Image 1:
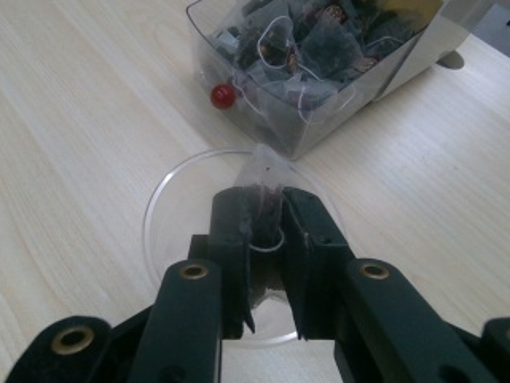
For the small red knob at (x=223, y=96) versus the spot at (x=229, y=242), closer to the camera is the spot at (x=229, y=242).
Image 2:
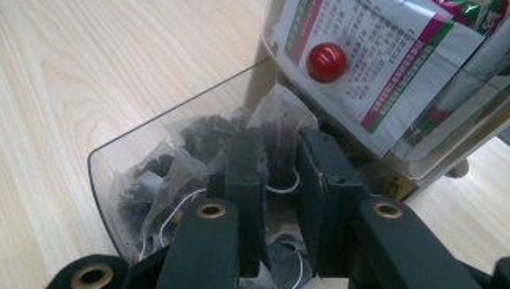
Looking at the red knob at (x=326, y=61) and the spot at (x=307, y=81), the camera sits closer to the red knob at (x=326, y=61).
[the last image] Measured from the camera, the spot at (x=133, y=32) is 34.5 cm away.
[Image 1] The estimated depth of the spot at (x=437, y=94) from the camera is 35.4 cm.
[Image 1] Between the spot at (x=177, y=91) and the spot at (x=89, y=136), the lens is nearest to the spot at (x=89, y=136).
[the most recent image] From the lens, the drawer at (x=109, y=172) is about 19.3 cm away.
